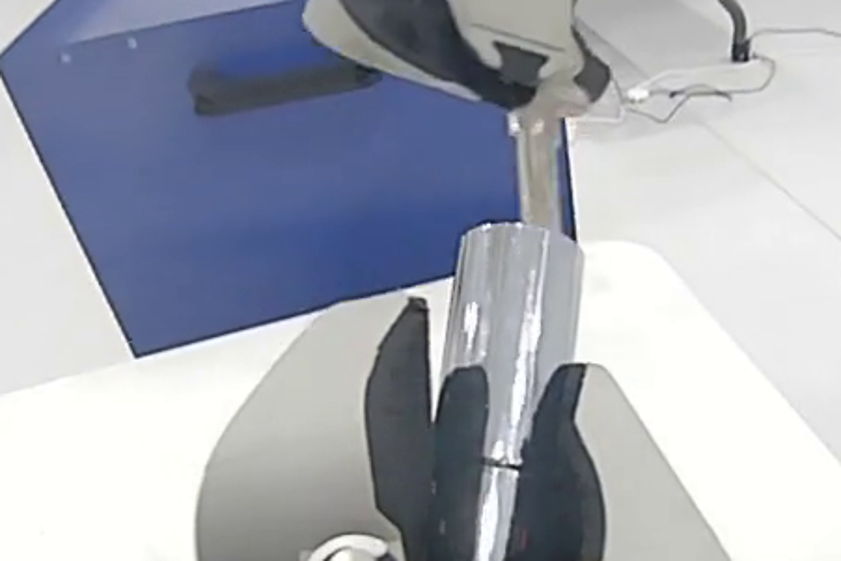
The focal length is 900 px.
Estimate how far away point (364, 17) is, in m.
0.161
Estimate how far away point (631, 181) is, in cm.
217.7
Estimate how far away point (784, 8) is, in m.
2.967
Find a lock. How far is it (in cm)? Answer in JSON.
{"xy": [506, 360], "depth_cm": 12.0}
